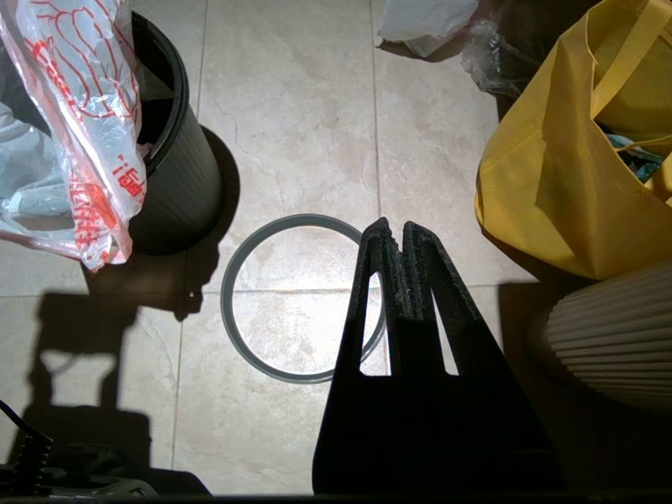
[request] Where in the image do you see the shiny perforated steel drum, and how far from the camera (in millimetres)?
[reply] I can't find the shiny perforated steel drum in this picture.
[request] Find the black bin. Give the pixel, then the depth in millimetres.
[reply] (178, 176), 555mm
